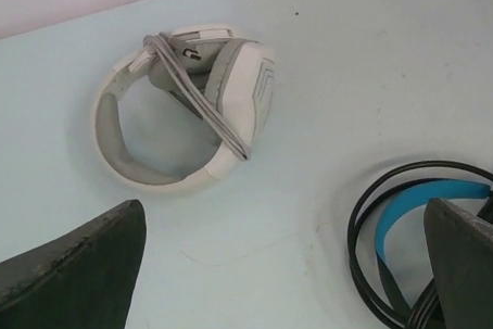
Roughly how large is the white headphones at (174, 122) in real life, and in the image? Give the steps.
True span ~ 19.0 cm
Edges: (141, 188), (223, 25)
Span in the image = sqrt((223 - 141)**2 + (188 - 25)**2) = 182 px
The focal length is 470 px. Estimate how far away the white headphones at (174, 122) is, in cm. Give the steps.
Depth = focal length * true span / span in the image = 470 * 19.0 / 182 = 49.1 cm
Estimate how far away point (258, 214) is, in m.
0.484
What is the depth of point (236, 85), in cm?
44.9
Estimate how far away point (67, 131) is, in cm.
55.4
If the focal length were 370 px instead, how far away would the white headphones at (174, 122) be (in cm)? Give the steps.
Depth = focal length * true span / span in the image = 370 * 19.0 / 182 = 38.6 cm
